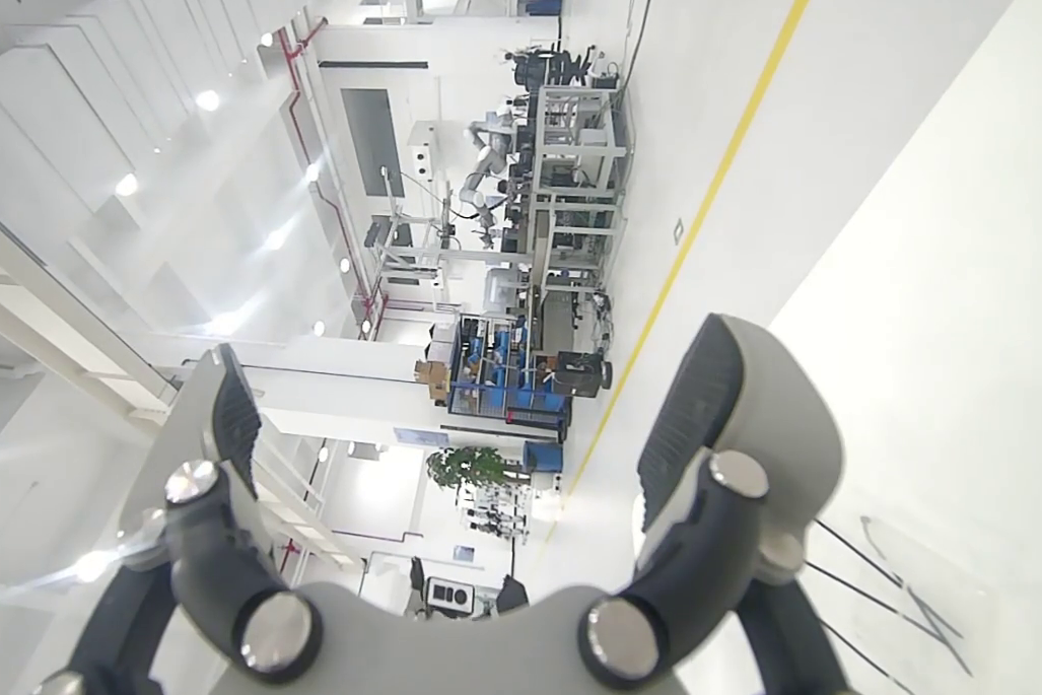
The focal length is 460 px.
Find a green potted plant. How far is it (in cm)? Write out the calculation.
Position in the image: (465, 467)
Edge pixels: (427, 471), (508, 463)
Size in the image = √((508 - 427)² + (471 - 463)²) = 81 px
Physical size ≈ 111.0 cm
Depth = focal length · physical size / size in the image = 460 · 111.0 / 81 = 630.4 cm
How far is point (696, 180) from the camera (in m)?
2.496
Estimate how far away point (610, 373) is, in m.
4.015
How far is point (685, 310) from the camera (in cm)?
250.6
